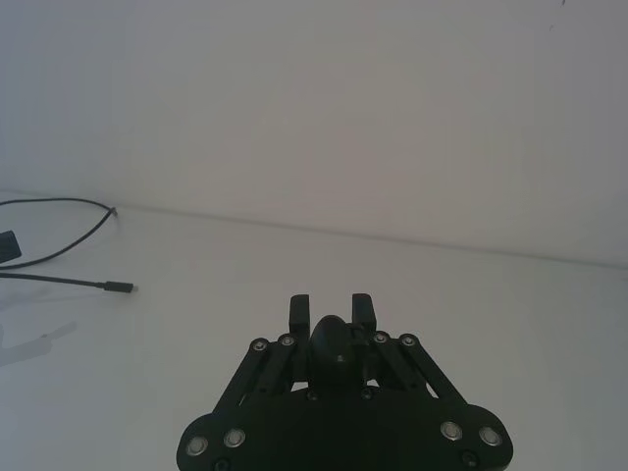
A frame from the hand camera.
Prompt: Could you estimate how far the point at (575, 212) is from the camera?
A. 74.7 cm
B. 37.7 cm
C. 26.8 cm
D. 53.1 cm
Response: D

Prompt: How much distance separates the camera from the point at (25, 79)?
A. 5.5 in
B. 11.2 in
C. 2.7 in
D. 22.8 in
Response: D

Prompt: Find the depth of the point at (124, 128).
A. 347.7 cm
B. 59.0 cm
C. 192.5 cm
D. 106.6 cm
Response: B

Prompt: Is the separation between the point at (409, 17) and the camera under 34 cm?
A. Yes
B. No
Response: B

